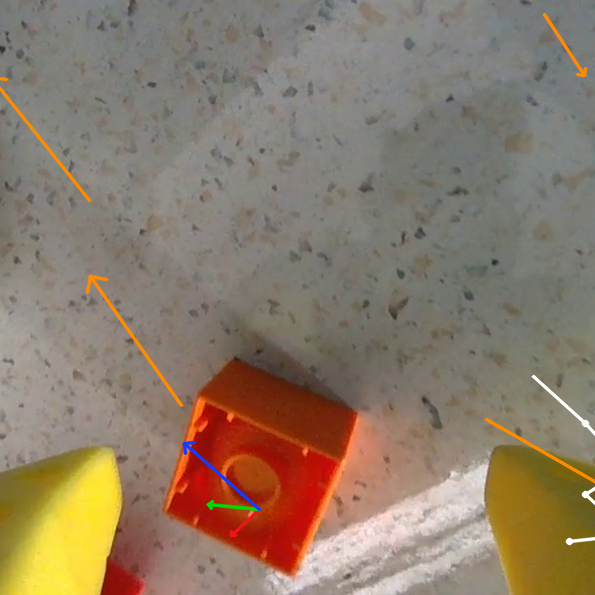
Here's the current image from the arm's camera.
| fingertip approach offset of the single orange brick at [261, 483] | 12 mm |
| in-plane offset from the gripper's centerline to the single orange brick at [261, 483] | 8 mm to the left / 16 mm down |
